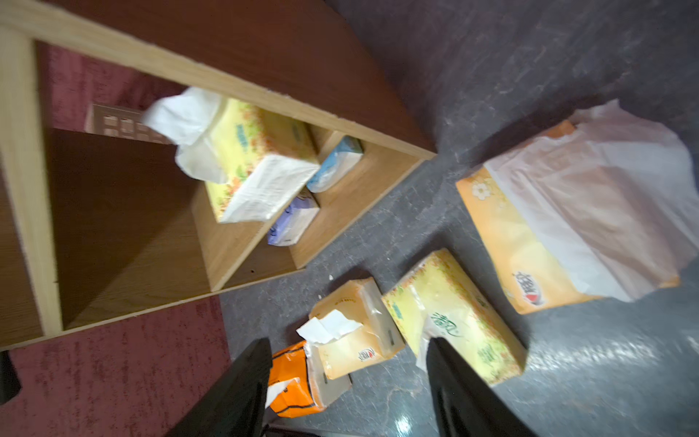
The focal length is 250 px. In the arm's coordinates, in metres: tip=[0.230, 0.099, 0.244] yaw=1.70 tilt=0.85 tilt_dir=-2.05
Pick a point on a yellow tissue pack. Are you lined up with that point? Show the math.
Yellow tissue pack: at (435, 293)
Spot straight below the gripper: (494, 261)
Error right in the image: about -0.040 m
Error up in the image: about -0.029 m
Image right, in the arm's axes = (cos(yaw), sin(yaw)) = (cos(1.70), sin(1.70)) = (-0.129, 0.992)
Image up, in the arm's axes = (-sin(yaw), cos(yaw)) = (-0.992, -0.129)
Move = error right * image right + error up * image up = -0.040 * (-0.129, 0.992) + (-0.029) * (-0.992, -0.129) = (0.034, -0.036) m
New position = tip + move = (0.230, 0.099) + (0.034, -0.036) = (0.264, 0.063) m
Length of the move = sqrt(0.034^2 + (-0.036)^2) = 0.050 m
Lined up (within 0.02 m)? 0.050 >= 0.02, so no
